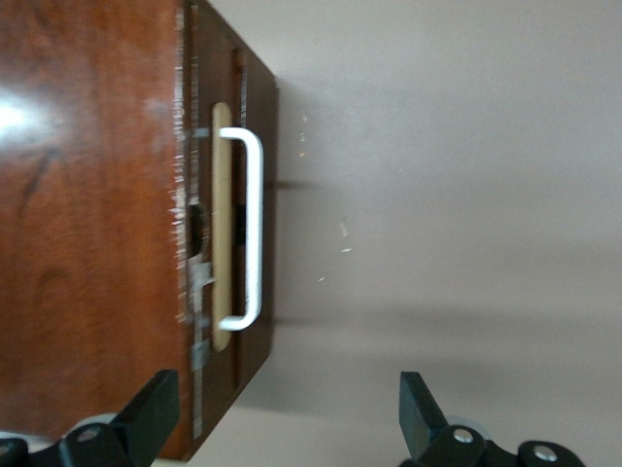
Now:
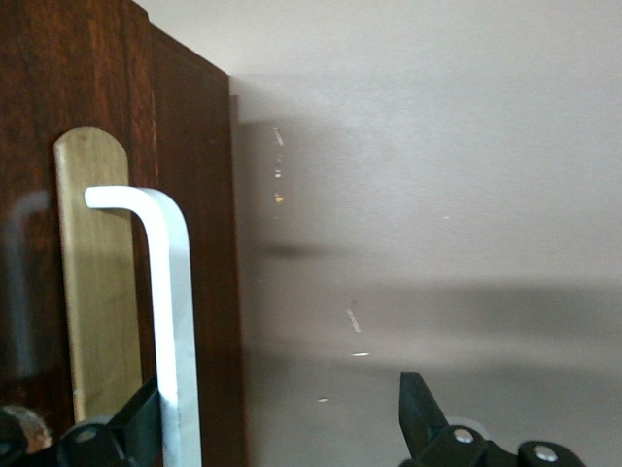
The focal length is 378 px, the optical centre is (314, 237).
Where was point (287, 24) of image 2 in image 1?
[314, 48]
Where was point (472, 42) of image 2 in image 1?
[420, 72]
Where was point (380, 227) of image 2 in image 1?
[362, 174]
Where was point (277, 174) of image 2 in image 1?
[302, 139]
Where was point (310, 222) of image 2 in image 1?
[321, 169]
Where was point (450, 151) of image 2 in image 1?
[404, 132]
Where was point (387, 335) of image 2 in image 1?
[363, 238]
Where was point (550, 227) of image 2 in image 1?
[454, 177]
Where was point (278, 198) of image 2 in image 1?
[302, 154]
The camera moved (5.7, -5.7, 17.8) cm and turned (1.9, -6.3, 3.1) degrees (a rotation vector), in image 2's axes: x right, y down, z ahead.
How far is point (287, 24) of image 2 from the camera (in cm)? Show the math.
In image 1: (314, 48)
Lens distortion: small
Corrected for the turn = (314, 48) rotated by (-1.9, 6.3, -3.1) degrees = (346, 62)
Disparity in x = 346 − 287 = 59 px
Pixels from centre = 346 − 314 = 32 px
Depth = (focal length × move right − pixels from centre × move ahead) / disparity = (378 × 5.7 − 32 × 17.8) / 59 = (2154.6 − 569.6) / 59 = 1585 / 59 = 26.9 cm
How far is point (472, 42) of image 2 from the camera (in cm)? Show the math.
In image 1: (420, 72)
Lens distortion: small
Corrected for the turn = (420, 72) rotated by (-1.9, 6.3, -3.1) degrees = (455, 74)
Disparity in y = 74 − 42 = 32 px
Pixels from centre = 74 − 237 = -163 px
Depth = (focal length × move down − pixels from centre × move ahead) / disparity = (378 × (-5.7) − (-163) × 17.8) / 32 = (-2154.6 − (-2901.4)) / 32 = 746.8 / 32 = 23.3 cm
